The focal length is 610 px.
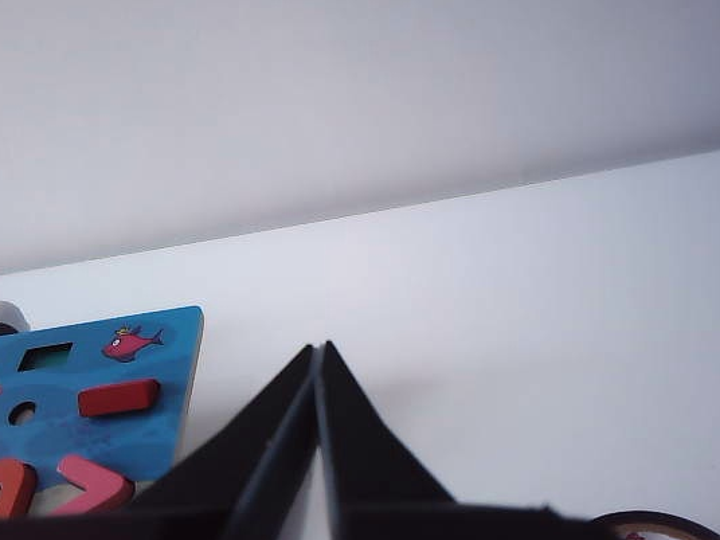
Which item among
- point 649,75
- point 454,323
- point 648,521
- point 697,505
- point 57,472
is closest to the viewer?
point 648,521

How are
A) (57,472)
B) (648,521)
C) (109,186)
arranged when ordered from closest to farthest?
(648,521) → (57,472) → (109,186)

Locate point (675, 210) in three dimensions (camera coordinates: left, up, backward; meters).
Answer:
(-0.239, 0.046, -0.467)

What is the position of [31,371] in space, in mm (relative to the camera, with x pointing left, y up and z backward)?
(166, -51, -311)

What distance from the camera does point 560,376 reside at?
0.320m

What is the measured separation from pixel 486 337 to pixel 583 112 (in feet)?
0.994

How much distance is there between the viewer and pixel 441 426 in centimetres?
30.4

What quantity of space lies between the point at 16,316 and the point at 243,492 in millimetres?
411

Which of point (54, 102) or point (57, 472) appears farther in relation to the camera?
point (54, 102)

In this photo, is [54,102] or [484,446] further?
[54,102]

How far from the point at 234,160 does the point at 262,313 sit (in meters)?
0.214

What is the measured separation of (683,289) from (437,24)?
30.3cm

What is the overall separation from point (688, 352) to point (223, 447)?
30.5cm

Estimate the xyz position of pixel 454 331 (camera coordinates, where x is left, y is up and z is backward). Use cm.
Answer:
(-5.8, -3.7, -37.5)

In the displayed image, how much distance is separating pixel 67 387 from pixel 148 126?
351mm

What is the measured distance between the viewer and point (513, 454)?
0.279m

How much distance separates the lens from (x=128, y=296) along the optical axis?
0.521 m

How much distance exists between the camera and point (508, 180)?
599 mm

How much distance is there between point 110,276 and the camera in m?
0.570

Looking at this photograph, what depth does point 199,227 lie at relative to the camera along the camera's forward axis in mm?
635

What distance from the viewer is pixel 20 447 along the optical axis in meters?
0.278

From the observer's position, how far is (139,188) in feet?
2.020

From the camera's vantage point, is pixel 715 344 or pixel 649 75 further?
pixel 649 75
